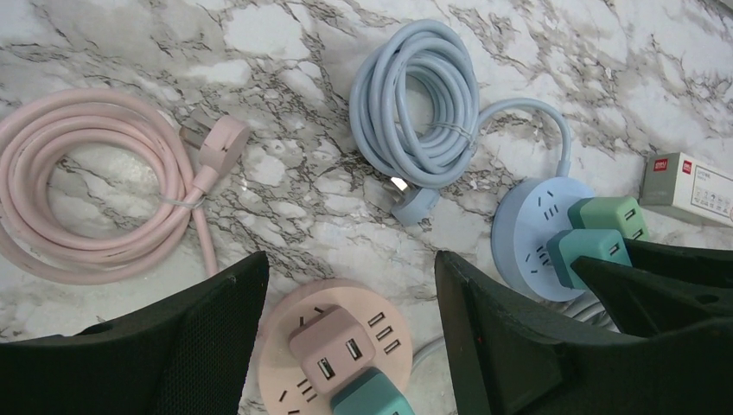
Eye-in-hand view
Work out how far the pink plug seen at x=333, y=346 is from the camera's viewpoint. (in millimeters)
204
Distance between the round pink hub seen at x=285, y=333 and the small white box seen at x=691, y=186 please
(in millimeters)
415
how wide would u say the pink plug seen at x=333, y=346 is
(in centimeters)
3.9
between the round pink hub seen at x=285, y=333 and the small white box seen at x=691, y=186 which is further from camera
small white box
